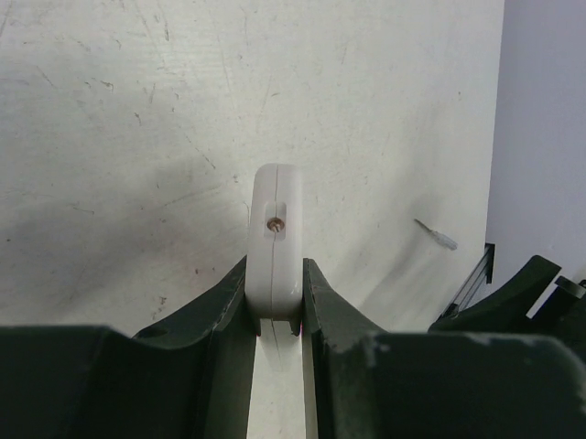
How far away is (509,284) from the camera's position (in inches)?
12.01

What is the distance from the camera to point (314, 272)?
12.7cm

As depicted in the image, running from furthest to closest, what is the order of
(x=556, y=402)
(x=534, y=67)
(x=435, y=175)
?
(x=534, y=67) > (x=435, y=175) > (x=556, y=402)

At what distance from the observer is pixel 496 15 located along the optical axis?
20.42 inches

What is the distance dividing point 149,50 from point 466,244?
0.573 m

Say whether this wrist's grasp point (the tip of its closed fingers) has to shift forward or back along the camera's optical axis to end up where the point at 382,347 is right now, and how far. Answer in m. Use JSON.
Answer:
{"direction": "back", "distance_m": 0.117}

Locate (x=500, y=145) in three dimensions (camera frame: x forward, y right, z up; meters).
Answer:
(0.641, 0.376, 0.140)

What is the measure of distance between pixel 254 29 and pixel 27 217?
0.484ft

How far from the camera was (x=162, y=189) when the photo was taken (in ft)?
0.576

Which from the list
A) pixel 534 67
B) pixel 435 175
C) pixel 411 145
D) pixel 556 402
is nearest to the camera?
pixel 556 402

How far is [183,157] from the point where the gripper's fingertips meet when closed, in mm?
77

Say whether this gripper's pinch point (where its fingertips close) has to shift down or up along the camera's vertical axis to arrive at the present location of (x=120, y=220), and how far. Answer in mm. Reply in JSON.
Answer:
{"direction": "up", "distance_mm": 18}

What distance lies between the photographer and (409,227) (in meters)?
0.408

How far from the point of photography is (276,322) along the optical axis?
0.268 ft

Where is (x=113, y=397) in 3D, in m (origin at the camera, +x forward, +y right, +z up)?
(0.030, -0.015, -0.015)

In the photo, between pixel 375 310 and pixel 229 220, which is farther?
pixel 375 310

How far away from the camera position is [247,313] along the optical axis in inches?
3.42

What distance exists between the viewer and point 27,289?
0.140 metres

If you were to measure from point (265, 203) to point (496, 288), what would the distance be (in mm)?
799

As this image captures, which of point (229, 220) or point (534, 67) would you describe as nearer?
point (229, 220)

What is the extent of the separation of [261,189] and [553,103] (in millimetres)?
650

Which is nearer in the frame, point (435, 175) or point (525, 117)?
point (435, 175)

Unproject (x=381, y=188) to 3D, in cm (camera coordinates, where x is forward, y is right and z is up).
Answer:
(34.2, 8.6, 3.3)

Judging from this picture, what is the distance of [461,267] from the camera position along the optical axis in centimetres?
59.5

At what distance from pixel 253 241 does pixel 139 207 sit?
85 mm

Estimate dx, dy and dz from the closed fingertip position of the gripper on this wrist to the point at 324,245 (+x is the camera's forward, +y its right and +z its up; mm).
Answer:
(138, 32, 0)

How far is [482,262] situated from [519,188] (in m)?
0.155
